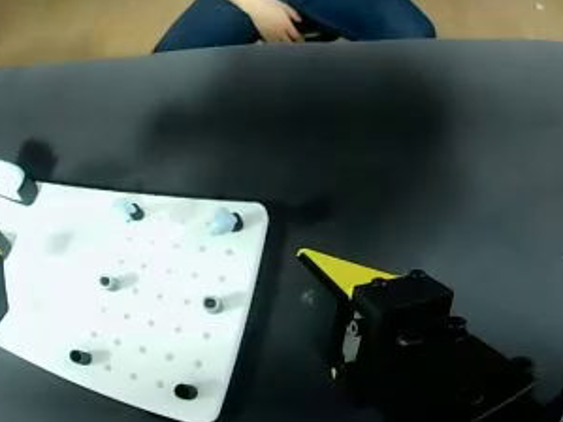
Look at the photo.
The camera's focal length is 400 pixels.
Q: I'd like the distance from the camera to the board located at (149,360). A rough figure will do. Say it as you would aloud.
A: twenty-four centimetres
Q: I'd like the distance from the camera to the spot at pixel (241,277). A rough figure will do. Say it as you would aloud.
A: twenty-seven centimetres
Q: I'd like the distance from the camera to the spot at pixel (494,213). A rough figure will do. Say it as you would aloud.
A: twenty-seven centimetres
